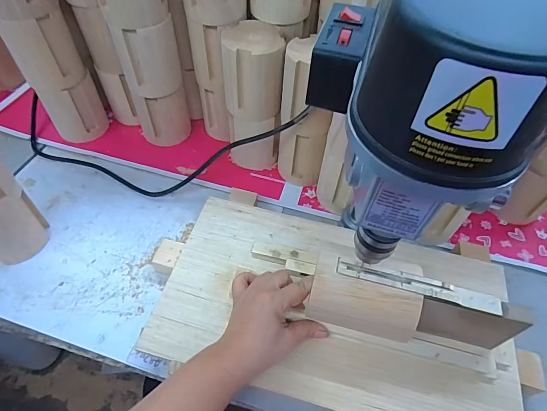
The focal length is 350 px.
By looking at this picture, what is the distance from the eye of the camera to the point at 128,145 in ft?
1.92

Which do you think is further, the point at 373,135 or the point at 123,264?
the point at 123,264

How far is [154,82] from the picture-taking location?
1.612 feet

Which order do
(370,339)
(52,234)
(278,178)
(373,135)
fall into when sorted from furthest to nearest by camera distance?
(278,178), (52,234), (370,339), (373,135)

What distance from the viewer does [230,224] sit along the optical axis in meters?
0.46

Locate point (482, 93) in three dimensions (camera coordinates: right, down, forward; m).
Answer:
(0.079, -0.042, 0.134)

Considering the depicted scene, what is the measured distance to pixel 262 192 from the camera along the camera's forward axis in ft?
1.76

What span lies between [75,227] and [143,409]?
11.61 inches

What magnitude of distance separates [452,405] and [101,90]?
0.65 meters

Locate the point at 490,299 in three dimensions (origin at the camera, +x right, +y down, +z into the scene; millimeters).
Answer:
(197, 85, 322)

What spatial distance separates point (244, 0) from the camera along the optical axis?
17.59 inches

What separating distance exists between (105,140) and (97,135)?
15 millimetres

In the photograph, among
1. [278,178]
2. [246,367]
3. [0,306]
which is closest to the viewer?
[246,367]

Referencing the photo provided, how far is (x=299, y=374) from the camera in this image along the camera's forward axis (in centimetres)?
35.7

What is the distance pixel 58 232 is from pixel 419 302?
453mm

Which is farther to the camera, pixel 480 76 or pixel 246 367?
pixel 246 367

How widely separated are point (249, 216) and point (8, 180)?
0.28 m

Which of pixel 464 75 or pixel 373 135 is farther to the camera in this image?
pixel 373 135

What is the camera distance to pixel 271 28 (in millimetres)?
442

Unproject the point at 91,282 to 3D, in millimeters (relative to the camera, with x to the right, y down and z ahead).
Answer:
(-226, 96, 439)

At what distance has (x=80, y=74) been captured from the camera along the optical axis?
1.706 ft

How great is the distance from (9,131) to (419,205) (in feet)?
2.28

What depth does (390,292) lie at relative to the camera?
12.79 inches
